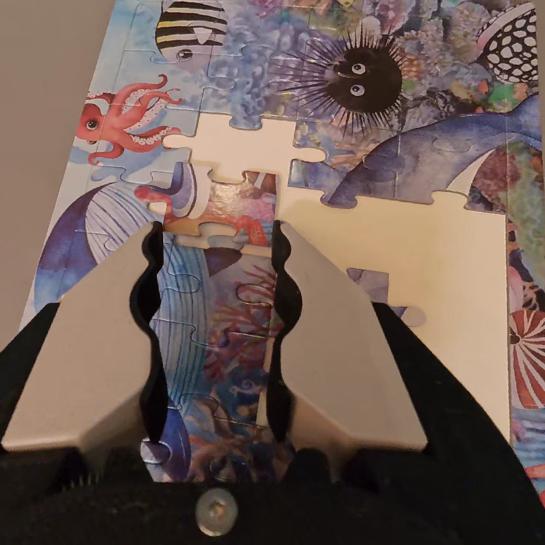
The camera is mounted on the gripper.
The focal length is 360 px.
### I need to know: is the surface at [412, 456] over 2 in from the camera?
yes

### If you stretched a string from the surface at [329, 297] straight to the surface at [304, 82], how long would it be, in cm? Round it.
13 cm

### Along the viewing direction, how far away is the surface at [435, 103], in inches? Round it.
7 in

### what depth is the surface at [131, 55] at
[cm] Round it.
18 cm

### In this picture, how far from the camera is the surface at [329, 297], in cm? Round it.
10 cm

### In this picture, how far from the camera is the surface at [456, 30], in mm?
192 mm

